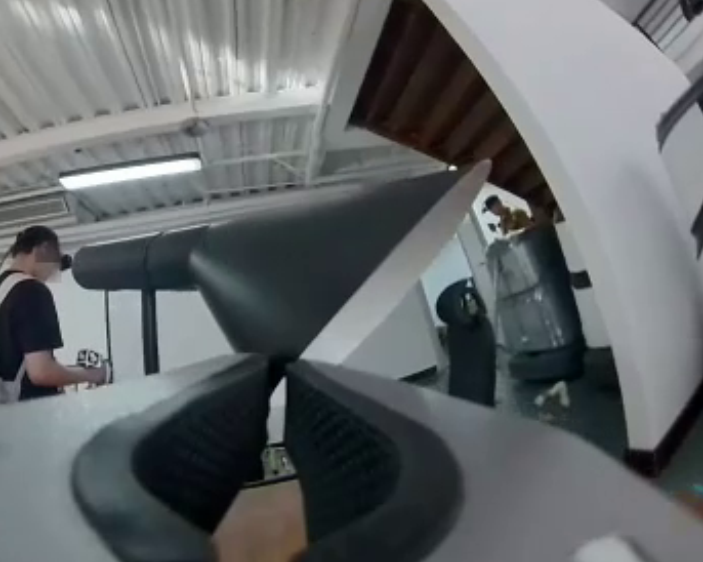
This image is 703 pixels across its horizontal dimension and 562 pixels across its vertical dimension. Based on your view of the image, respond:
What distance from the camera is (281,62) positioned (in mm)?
1833

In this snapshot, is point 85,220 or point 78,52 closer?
point 78,52

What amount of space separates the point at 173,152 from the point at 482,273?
405.1 centimetres

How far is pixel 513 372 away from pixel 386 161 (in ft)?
8.034

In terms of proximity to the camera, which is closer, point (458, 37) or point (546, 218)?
point (458, 37)

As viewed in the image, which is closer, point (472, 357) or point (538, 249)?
point (472, 357)

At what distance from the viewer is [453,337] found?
128.3 cm

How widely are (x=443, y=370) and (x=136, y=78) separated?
4200 mm

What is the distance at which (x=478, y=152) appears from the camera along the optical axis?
2671 millimetres

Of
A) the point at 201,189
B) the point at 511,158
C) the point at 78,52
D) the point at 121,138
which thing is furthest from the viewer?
the point at 201,189

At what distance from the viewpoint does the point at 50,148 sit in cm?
149.4

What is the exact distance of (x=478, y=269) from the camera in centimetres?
427.2

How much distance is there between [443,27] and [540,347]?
227.9 cm

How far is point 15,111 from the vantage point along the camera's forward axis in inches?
46.69

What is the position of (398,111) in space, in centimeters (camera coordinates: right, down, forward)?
(46.6, -143.7, 245.6)

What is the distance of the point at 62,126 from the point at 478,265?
491.2 cm

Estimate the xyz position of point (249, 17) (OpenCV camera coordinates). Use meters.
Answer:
(-0.568, -1.607, 1.378)

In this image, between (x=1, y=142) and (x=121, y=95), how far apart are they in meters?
1.228

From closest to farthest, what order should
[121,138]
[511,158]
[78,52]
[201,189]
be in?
1. [78,52]
2. [121,138]
3. [511,158]
4. [201,189]

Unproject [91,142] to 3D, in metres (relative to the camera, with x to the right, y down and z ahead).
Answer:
(-1.947, -0.969, 1.631)

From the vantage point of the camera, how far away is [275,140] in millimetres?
2718

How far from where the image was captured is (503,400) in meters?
2.251

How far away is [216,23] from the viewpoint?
1.331m
